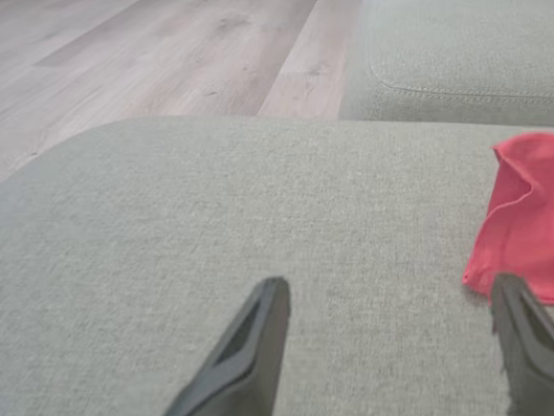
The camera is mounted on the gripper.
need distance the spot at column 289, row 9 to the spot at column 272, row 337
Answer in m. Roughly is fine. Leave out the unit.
2.21
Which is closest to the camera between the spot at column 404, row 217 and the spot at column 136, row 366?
spot at column 136, row 366
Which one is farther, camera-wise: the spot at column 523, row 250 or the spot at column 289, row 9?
spot at column 289, row 9
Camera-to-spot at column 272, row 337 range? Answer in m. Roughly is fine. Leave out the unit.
0.09
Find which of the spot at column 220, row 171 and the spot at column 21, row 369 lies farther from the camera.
spot at column 220, row 171
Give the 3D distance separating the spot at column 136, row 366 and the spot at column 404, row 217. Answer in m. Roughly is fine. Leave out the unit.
0.15
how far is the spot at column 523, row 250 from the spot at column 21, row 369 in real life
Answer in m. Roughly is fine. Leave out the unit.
0.22
